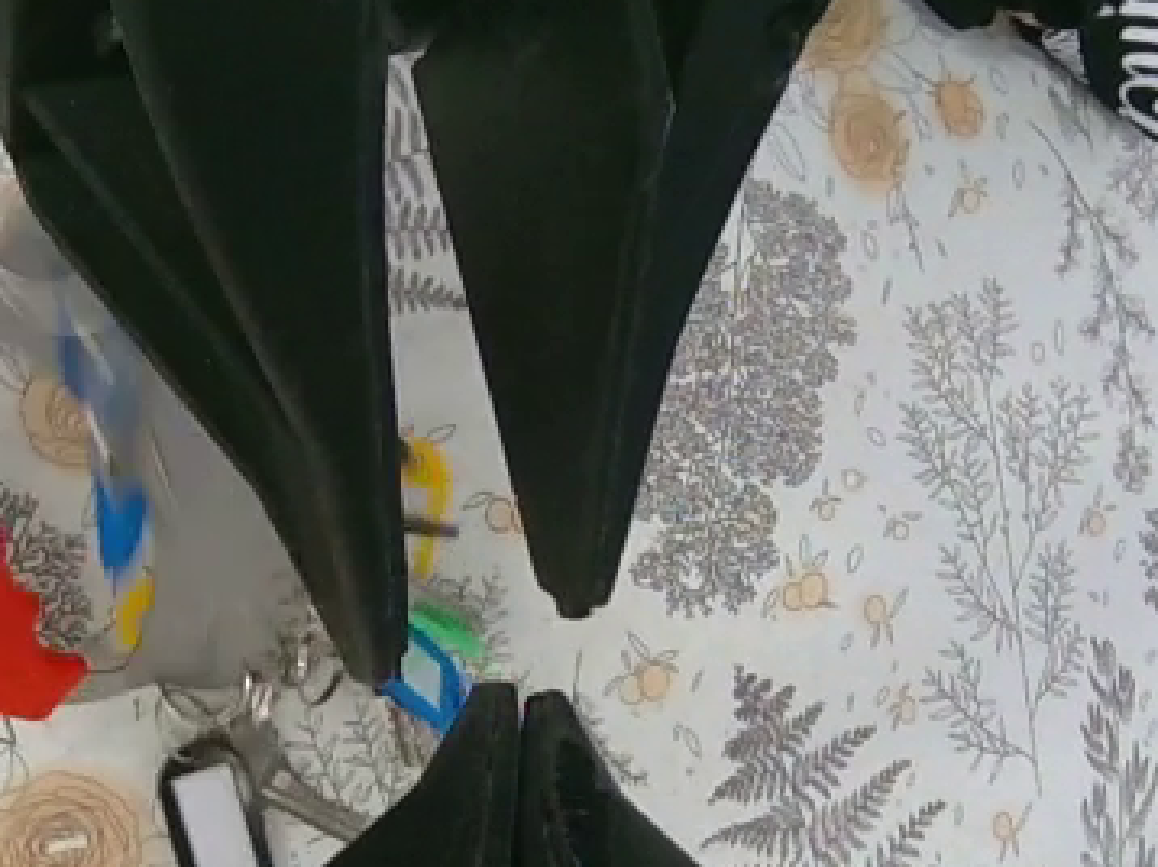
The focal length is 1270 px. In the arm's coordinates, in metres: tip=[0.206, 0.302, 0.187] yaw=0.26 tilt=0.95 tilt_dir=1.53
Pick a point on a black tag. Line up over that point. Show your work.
Black tag: at (215, 833)
Where the gripper would land: (250, 641)
Gap right in the image ≈ -0.009 m
Gap up in the image ≈ -0.047 m
Image right, in the arm's axes = (cos(yaw), sin(yaw)) = (cos(0.26), sin(0.26)) = (0.966, 0.257)
Image up, in the arm's axes = (-sin(yaw), cos(yaw)) = (-0.257, 0.966)
Move = gap right * image right + gap up * image up = -0.009 * (0.966, 0.257) + (-0.047) * (-0.257, 0.966) = (0.003, -0.048) m
Goal = tip + move = (0.206, 0.302) + (0.003, -0.048) = (0.209, 0.254) m
Length of the move = sqrt(0.003^2 + (-0.048)^2) = 0.048 m
Lined up to begin with (within 0.02 m)? 0.048 >= 0.02, so no
